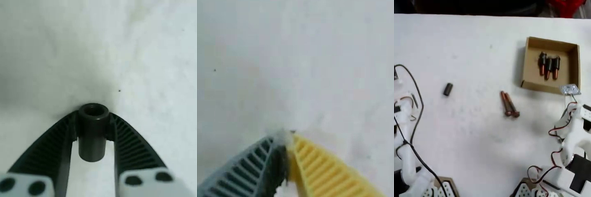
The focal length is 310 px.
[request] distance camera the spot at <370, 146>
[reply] The camera is 162 mm from the spot at <370, 146>.
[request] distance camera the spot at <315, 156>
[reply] The camera is 116 mm from the spot at <315, 156>.
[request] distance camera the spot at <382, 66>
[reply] The camera is 169 mm from the spot at <382, 66>.
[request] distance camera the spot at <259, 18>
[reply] The camera is 173 mm from the spot at <259, 18>.
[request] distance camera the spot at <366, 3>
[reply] The camera is 175 mm from the spot at <366, 3>.
